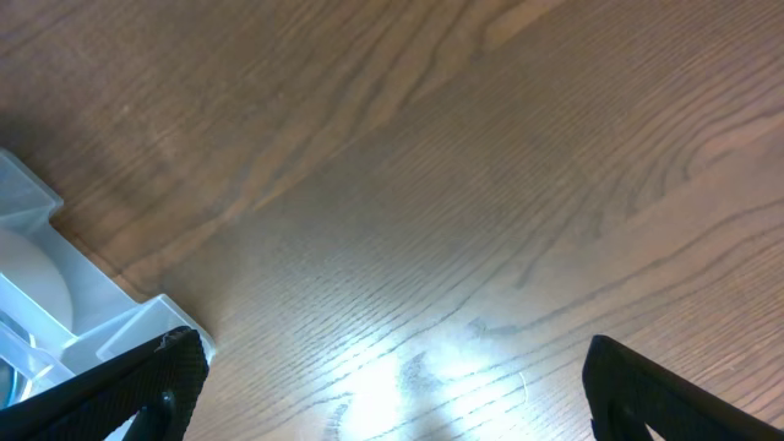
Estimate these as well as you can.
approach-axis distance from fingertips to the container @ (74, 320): 0.182 metres
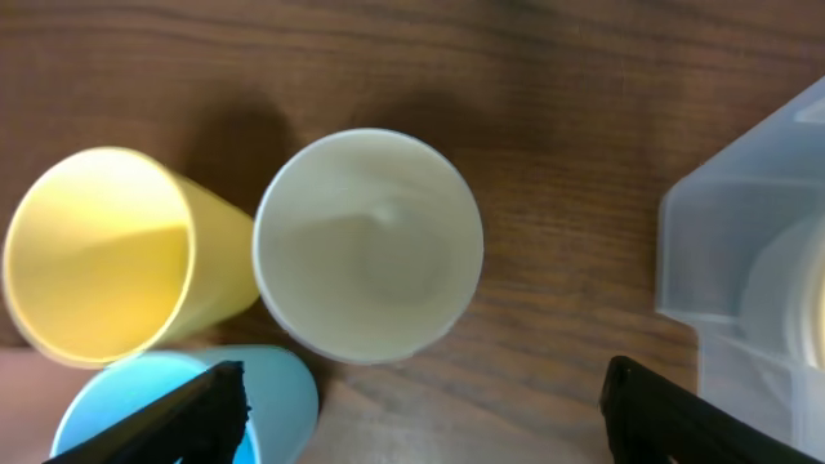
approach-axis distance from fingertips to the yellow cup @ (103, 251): 0.090 metres
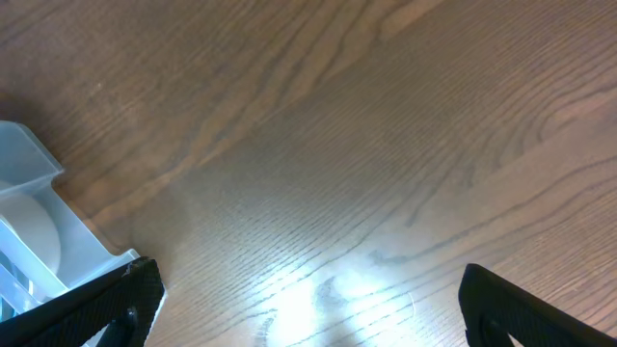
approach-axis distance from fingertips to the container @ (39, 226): 0.171 metres
